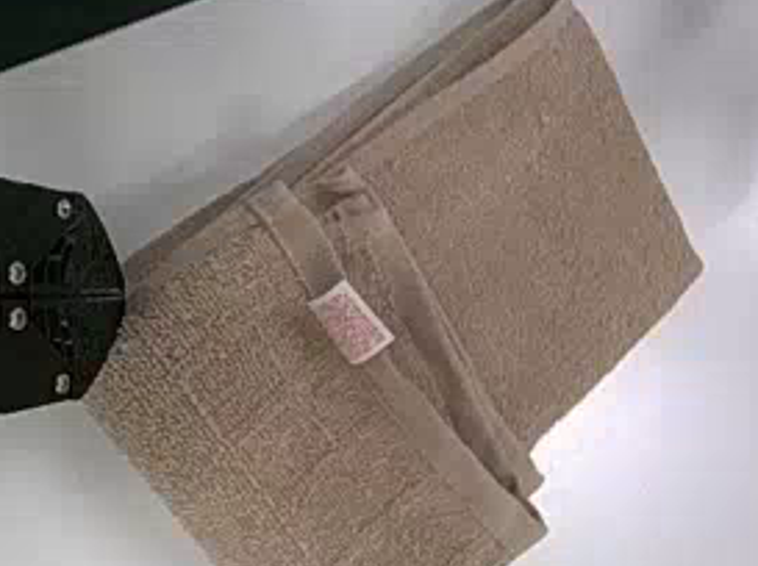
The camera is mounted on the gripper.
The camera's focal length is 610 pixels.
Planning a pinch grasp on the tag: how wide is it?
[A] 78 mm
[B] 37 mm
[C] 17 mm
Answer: C
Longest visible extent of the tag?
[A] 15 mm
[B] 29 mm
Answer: B
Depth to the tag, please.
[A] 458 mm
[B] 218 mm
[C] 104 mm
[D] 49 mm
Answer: B
